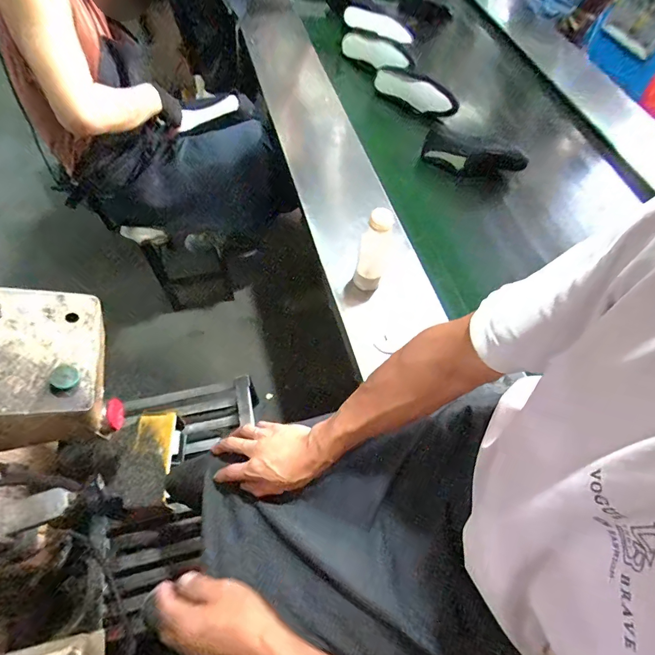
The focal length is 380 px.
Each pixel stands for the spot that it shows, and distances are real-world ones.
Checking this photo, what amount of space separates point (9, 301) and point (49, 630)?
0.758m

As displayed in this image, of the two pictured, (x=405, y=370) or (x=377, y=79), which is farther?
(x=377, y=79)

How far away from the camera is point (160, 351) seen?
1.541m

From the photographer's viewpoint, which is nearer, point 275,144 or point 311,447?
point 311,447

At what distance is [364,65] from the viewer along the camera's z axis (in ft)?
4.137

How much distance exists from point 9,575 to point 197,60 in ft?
5.680

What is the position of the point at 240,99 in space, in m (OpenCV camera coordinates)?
(-0.242, -0.633, 1.043)

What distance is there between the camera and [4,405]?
1.839ft

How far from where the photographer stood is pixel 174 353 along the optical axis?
156.6cm

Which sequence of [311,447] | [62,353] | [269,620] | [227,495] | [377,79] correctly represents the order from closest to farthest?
[269,620]
[311,447]
[227,495]
[62,353]
[377,79]

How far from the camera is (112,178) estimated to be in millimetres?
1029

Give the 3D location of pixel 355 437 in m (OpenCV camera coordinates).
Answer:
(0.036, 0.142, 0.483)

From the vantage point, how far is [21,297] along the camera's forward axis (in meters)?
0.646

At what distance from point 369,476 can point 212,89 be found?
164.4cm

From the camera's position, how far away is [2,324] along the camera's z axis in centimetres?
61.2

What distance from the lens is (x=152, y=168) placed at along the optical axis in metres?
1.048

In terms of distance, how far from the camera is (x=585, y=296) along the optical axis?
0.267 meters

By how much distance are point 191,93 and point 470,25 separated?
3.899 feet

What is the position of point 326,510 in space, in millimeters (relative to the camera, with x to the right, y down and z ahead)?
(-1, 257, 526)

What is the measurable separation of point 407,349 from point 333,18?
55.28 inches

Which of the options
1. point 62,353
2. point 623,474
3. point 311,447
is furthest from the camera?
point 62,353

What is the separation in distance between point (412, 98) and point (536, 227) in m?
0.548
